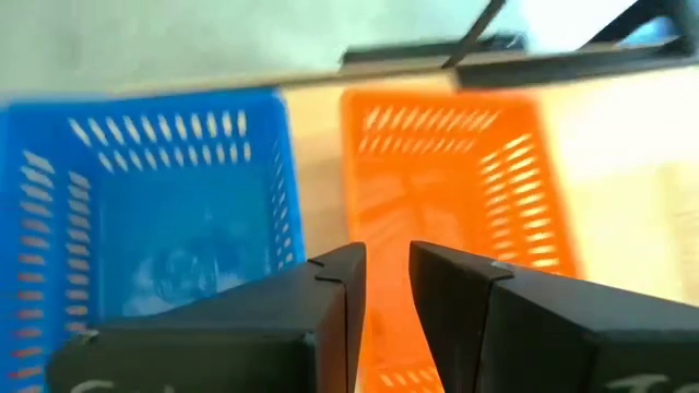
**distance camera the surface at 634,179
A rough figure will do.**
0.35 meters

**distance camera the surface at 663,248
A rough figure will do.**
0.33 meters

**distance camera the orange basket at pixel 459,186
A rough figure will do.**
0.27 meters

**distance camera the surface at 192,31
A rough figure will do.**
1.18 meters

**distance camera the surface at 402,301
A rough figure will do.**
0.24 meters

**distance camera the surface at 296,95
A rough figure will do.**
0.28 meters

